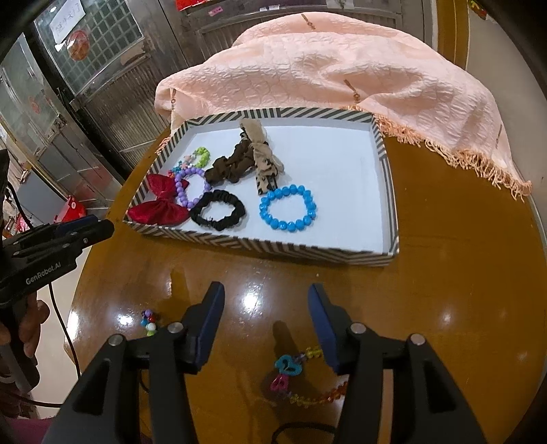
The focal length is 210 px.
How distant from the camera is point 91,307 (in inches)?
9.26

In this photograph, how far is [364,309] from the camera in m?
0.169

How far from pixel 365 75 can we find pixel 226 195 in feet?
1.021

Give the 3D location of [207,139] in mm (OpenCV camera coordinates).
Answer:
(-104, -170, 344)

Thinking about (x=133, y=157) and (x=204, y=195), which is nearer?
(x=204, y=195)

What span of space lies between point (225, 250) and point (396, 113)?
0.362 metres

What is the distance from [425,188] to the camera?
212mm

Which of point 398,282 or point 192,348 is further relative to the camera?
point 398,282

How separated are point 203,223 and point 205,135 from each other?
0.212 metres

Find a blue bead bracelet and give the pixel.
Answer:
(288, 208)

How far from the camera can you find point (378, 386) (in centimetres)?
4.4

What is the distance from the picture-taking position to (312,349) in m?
0.161

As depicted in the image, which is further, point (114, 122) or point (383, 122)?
point (114, 122)

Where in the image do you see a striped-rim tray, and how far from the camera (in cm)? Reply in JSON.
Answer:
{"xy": [260, 244], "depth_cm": 19.3}

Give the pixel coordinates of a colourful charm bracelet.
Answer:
(287, 369)

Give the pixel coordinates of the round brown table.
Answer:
[462, 273]

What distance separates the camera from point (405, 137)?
259 mm

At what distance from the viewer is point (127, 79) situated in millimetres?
572

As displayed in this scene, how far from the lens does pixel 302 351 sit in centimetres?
16.4

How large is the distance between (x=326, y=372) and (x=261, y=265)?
0.125m

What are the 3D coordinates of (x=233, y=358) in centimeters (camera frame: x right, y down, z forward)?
(-3.0, 11.9, 17.2)
